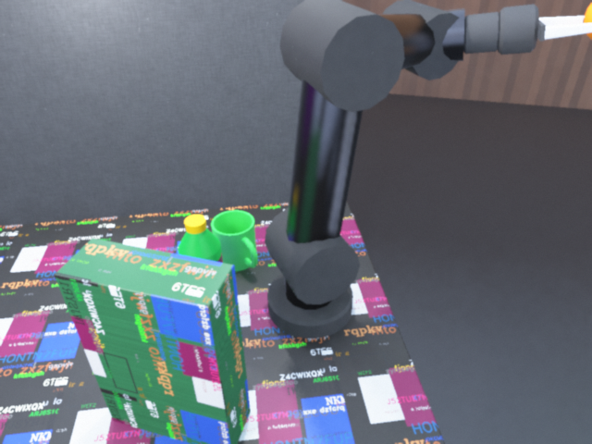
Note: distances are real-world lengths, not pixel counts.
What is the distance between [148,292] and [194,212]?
0.56 m

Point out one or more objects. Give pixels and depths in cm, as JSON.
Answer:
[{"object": "mug", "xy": [238, 242], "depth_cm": 79.7}]

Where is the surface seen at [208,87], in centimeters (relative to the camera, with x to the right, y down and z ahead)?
(-18.5, -28.5, 101.5)

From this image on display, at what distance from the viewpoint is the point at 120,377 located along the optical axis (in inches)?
21.04

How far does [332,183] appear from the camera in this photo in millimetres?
590

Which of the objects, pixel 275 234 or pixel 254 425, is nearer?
pixel 254 425

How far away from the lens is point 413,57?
26.29 inches

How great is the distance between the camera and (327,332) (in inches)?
27.57

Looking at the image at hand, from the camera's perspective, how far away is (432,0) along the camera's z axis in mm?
3092

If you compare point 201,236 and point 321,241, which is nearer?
point 321,241

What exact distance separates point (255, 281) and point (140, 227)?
287mm

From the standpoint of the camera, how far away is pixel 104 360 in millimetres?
523

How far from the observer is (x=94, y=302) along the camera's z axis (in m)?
0.47

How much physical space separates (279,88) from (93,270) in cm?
68.3

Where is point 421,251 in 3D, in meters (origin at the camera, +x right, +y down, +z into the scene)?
(0.526, 0.122, 2.012)

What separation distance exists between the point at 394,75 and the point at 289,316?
363mm

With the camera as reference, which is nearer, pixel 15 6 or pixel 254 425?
pixel 254 425

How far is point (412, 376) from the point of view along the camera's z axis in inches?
25.63
